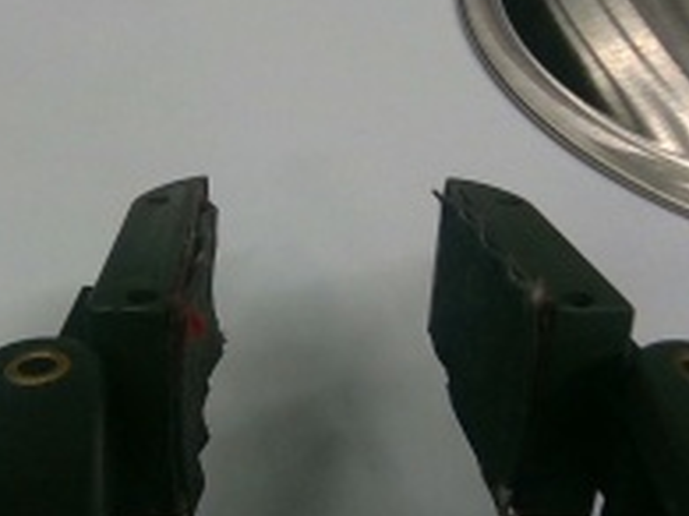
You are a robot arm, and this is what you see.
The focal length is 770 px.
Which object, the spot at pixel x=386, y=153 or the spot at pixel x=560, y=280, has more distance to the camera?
The spot at pixel x=386, y=153.
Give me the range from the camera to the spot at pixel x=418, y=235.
14.1 cm.
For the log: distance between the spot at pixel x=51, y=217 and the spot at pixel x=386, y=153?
6.6 cm.
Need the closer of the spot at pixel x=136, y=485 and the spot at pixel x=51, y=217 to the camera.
The spot at pixel x=136, y=485.
